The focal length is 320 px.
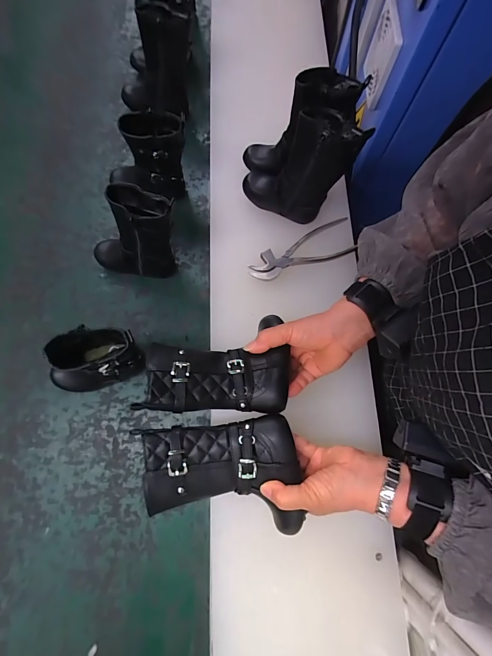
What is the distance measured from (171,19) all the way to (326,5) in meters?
0.397

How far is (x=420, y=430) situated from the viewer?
327 millimetres

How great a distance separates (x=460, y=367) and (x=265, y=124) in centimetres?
149.9

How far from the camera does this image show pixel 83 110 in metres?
0.714

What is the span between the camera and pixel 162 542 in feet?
1.477

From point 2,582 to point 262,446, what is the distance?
418 millimetres

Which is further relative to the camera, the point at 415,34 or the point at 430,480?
the point at 415,34

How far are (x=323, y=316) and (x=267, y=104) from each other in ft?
4.232

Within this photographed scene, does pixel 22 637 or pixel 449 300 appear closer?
pixel 449 300

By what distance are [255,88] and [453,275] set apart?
1.293 m

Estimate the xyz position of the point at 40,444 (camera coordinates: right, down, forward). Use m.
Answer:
(-0.314, 0.177, 0.488)

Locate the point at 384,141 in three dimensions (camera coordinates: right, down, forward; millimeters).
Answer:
(220, -295, 507)

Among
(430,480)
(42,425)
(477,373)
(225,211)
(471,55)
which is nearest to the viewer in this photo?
(477,373)

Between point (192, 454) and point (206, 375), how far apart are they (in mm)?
86

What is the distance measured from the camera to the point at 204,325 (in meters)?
0.550

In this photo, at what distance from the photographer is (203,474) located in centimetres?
34.2

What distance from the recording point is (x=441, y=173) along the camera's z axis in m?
0.308

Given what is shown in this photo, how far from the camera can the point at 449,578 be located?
273mm

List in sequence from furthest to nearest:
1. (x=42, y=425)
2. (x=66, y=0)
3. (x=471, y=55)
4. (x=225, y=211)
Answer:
1. (x=66, y=0)
2. (x=225, y=211)
3. (x=42, y=425)
4. (x=471, y=55)

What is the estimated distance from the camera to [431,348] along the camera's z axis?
272 mm

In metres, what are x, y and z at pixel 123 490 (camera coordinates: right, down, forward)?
(-0.181, 0.239, 0.472)

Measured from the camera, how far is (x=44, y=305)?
55.3cm

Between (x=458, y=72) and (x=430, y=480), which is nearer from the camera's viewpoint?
(x=430, y=480)
